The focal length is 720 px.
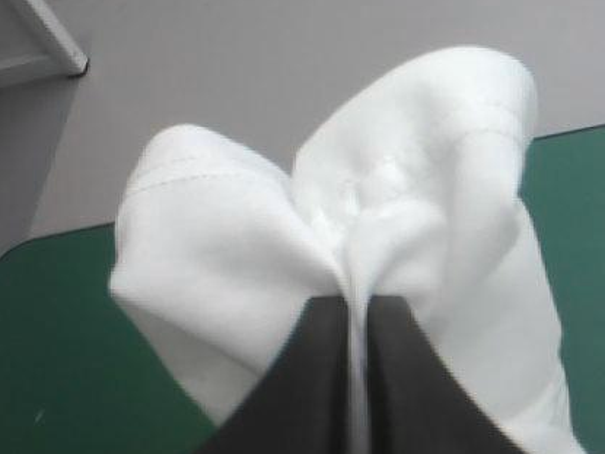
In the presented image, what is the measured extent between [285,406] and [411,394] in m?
0.015

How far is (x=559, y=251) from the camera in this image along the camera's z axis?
14.69 inches

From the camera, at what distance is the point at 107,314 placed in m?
0.461

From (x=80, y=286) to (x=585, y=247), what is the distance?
311 mm

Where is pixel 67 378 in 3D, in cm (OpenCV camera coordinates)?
(-13.5, 8.7, 44.3)

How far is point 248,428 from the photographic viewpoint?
0.081 m

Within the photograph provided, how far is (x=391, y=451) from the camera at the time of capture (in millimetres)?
77

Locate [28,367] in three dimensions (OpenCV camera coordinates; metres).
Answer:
(-0.163, 0.082, 0.459)

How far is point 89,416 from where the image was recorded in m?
0.422

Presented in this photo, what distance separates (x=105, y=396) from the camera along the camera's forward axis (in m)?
0.426

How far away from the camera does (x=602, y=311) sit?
347 millimetres

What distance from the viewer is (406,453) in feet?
0.246

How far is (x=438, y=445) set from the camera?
0.250 ft

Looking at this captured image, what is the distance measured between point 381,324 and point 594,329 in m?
0.274

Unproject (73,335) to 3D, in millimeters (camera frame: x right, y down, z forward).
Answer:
(-138, 64, 461)

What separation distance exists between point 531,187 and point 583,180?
28 millimetres
